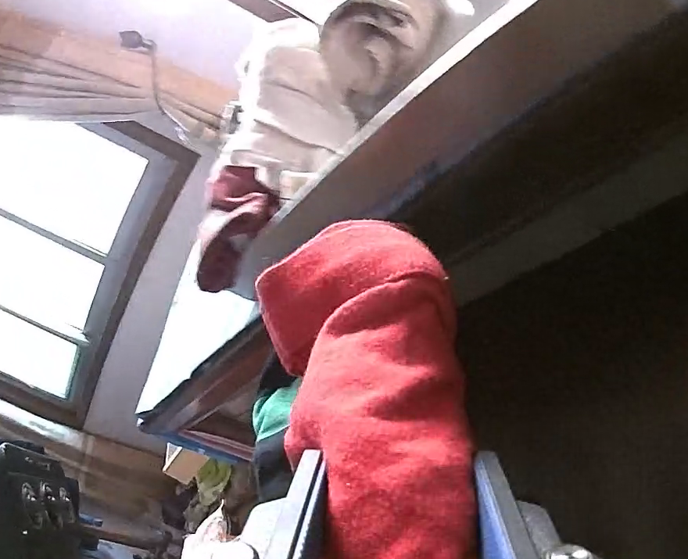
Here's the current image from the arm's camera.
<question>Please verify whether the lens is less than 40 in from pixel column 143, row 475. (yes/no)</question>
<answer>no</answer>
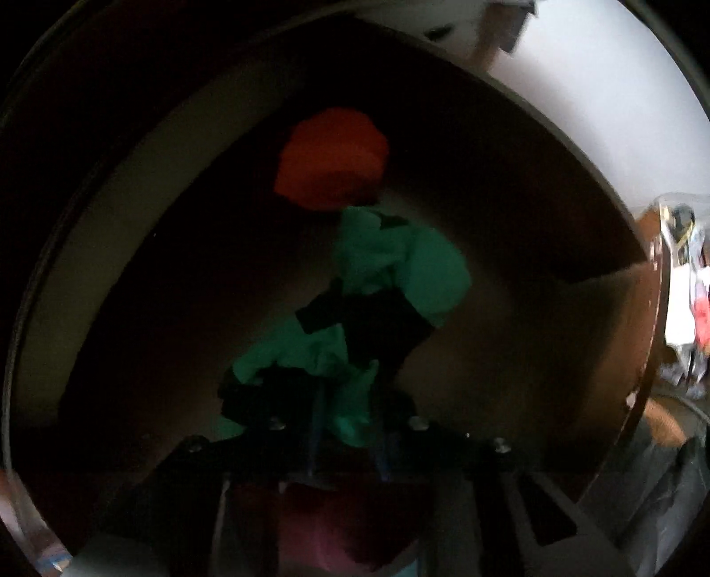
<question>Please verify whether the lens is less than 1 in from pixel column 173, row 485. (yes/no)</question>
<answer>no</answer>
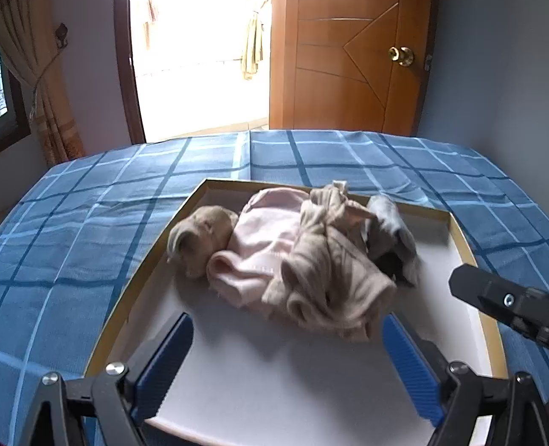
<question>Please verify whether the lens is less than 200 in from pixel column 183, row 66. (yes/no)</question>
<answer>yes</answer>
